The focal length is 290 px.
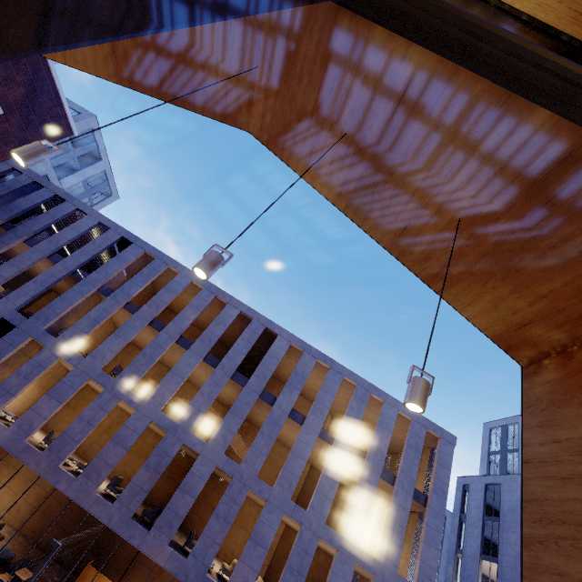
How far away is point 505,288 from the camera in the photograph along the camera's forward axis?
12.9ft

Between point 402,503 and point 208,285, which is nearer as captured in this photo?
point 402,503

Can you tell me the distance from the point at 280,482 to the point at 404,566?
885 cm

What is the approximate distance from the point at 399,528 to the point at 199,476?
10572mm

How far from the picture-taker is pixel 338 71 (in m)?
4.07

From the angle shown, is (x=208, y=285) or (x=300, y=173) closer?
(x=300, y=173)

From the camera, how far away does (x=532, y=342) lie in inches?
158

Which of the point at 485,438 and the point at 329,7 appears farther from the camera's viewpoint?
the point at 485,438

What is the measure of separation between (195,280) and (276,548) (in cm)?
1882

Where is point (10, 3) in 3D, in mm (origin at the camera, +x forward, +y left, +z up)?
(607, 586, 601)

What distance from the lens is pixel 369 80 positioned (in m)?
3.85

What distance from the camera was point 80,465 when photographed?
45.1 feet

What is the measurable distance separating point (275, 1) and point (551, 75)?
1.49m

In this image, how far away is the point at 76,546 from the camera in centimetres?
1658

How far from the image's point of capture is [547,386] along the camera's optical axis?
12.2 ft

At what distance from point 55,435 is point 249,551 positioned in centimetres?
1086

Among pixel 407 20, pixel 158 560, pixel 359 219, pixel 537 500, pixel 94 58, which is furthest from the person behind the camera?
pixel 158 560

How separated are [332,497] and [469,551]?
2219 cm

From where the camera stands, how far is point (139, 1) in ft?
2.70

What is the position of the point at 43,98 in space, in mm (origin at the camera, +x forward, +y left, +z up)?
(14820, 12620, 9795)

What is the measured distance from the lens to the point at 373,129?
13.5ft

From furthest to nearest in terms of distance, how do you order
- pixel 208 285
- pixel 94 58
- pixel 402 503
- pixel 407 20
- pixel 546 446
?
pixel 208 285
pixel 402 503
pixel 94 58
pixel 546 446
pixel 407 20

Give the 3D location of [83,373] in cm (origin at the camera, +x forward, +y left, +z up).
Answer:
(1521, 1086, -430)
